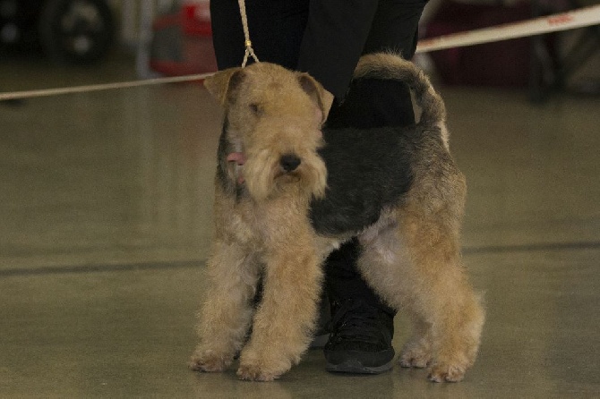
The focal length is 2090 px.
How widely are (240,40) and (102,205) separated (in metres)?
3.59

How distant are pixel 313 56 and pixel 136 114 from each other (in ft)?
28.1

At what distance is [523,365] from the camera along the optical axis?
17.3ft

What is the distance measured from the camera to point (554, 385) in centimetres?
500

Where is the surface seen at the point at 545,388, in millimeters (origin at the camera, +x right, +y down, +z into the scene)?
(583, 449, 4949)

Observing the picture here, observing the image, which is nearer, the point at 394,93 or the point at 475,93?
the point at 394,93

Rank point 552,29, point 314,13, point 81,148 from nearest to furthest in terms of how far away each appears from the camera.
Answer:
point 314,13
point 552,29
point 81,148

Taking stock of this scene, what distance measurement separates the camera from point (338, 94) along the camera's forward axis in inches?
195

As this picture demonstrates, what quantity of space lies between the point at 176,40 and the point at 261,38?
33.6 ft

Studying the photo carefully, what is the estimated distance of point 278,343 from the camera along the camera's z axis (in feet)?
15.8

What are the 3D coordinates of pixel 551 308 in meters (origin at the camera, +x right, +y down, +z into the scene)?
(0.76, 0.33, 6.28)

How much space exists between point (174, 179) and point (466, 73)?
22.0 feet

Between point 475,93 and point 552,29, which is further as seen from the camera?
point 475,93

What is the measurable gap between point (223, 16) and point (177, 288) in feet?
4.95

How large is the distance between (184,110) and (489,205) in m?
5.29

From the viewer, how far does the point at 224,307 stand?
4974mm

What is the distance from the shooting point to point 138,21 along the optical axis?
18.9 metres

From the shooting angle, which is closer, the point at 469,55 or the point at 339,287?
the point at 339,287

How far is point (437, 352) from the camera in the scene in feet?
16.7

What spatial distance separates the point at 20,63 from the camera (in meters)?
18.1

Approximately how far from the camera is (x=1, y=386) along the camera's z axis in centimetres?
493

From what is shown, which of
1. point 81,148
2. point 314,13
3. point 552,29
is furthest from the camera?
point 81,148

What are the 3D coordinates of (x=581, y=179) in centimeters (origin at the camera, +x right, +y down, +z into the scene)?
(135, -10, 1002)
